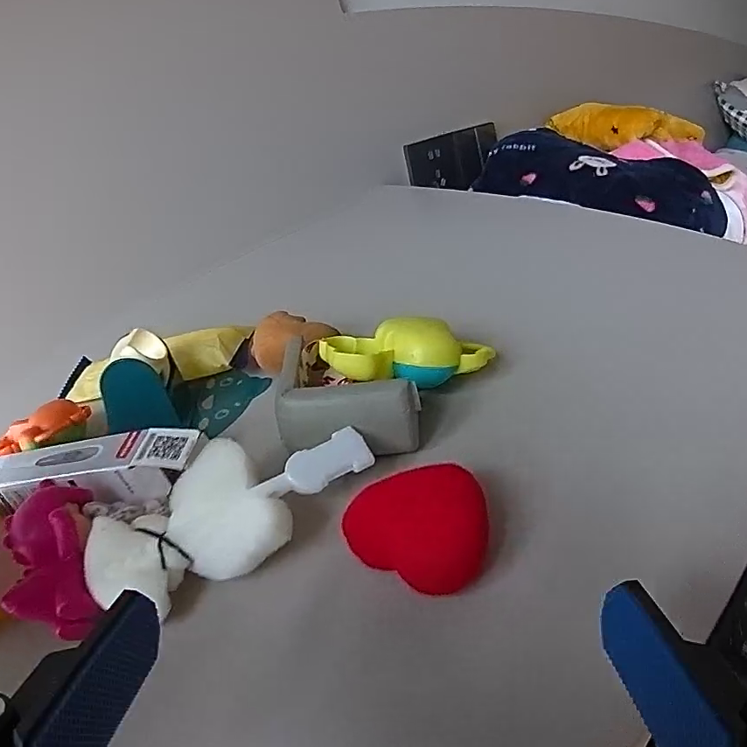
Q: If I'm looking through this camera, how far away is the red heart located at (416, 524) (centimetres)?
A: Roughly 16.2 centimetres.
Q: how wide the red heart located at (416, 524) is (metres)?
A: Maybe 0.046 metres.
